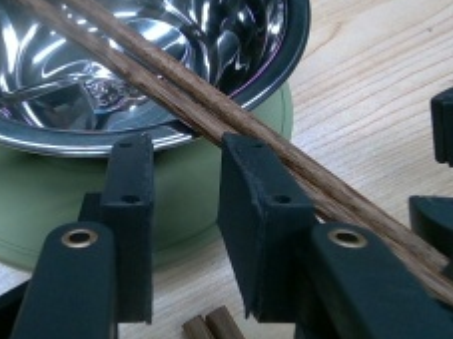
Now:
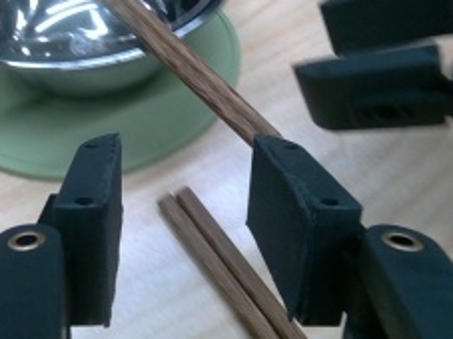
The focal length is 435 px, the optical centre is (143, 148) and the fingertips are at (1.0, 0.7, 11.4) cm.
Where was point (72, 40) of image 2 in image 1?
[84, 84]
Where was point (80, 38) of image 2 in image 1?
[94, 80]
